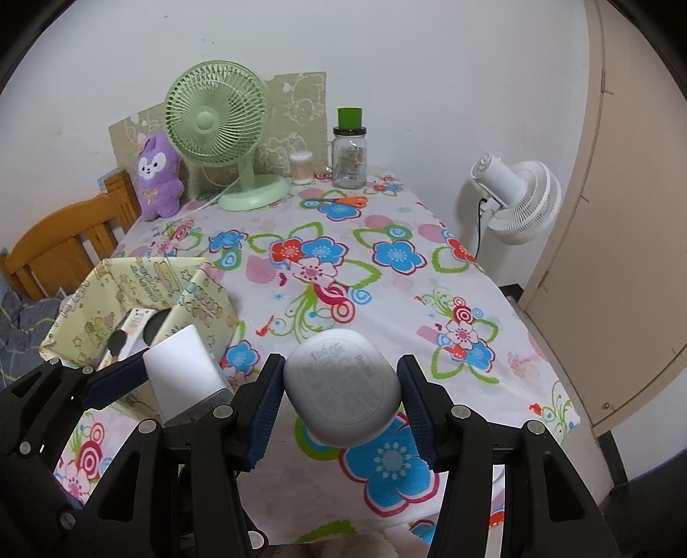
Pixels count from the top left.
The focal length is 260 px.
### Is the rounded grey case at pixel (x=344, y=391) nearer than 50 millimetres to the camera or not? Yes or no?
no

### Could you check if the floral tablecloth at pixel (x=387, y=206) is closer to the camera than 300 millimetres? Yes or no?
no

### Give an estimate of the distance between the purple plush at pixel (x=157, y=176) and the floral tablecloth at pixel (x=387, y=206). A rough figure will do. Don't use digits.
five hundred thirty-four millimetres

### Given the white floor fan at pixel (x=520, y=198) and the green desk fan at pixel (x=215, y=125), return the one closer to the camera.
the green desk fan

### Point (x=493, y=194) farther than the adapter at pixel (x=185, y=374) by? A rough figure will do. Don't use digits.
five hundred seventeen millimetres

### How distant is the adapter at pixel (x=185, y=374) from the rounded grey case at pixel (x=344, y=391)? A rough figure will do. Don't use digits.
seventy-eight millimetres

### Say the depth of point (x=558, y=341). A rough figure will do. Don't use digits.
nine hundred ninety-one millimetres

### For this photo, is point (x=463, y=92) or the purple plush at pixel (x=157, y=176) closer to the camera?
the purple plush at pixel (x=157, y=176)

